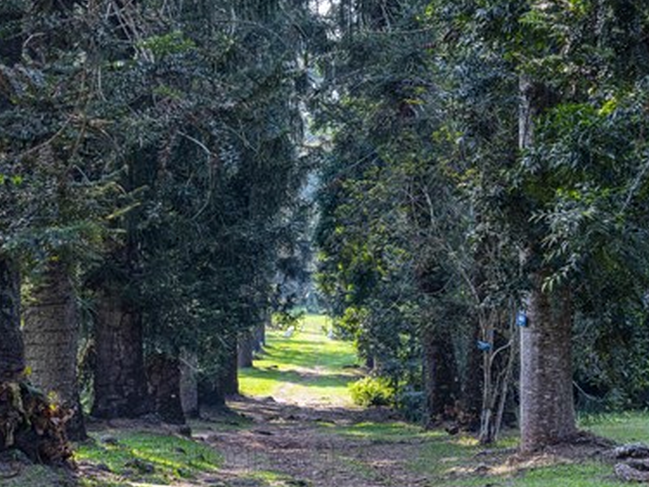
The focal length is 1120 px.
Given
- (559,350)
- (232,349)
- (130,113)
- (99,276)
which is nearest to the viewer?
(130,113)

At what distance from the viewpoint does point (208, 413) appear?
93.9 ft

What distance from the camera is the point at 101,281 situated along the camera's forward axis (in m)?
19.5

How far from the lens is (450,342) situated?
79.9 feet

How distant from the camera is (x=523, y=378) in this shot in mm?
15139

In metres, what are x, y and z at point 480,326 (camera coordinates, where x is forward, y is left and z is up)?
(19.57, -2.71, -1.45)

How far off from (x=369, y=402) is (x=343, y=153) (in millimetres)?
13310

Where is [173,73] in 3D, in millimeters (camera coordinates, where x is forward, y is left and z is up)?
(10289, 1391, 1567)

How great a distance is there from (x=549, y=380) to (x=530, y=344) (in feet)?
1.74

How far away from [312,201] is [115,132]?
1594 cm

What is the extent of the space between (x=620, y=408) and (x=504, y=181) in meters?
11.4

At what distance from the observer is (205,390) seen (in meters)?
29.7

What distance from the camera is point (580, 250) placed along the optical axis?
1165 cm

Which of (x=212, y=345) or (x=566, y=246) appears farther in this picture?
(x=212, y=345)

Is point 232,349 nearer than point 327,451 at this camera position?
No

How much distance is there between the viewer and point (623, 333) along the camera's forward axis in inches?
580

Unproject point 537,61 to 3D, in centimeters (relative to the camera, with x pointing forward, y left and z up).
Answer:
(1109, -210, 180)

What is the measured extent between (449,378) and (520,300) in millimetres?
10258

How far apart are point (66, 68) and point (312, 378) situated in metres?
40.4

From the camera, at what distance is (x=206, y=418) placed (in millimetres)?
27614

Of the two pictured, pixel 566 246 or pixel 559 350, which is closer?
pixel 566 246

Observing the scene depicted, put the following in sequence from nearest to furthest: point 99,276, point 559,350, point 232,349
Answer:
point 559,350
point 99,276
point 232,349

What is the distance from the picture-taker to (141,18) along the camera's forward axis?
11107mm
